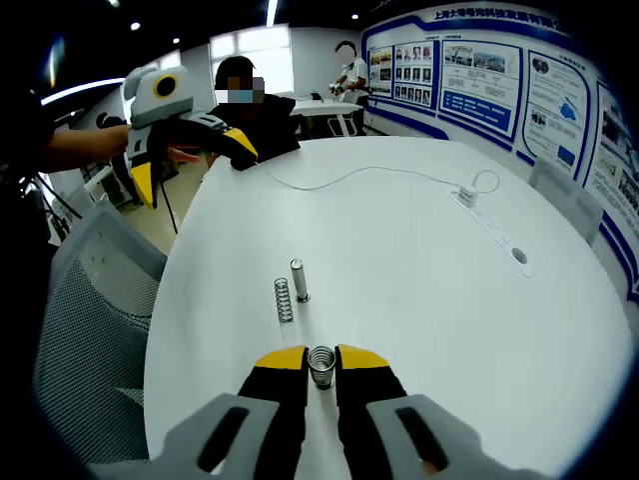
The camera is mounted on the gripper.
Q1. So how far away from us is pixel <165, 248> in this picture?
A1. About 1.50 m.

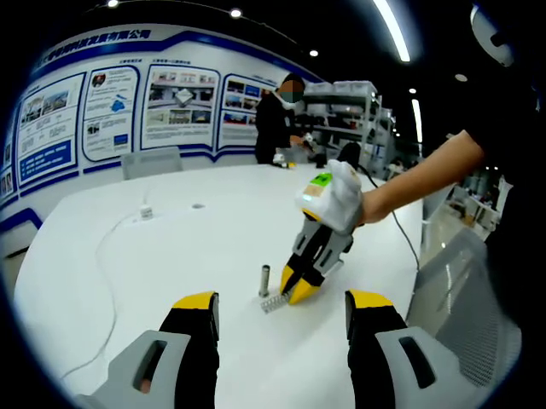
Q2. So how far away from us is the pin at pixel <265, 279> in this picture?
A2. About 0.24 m.

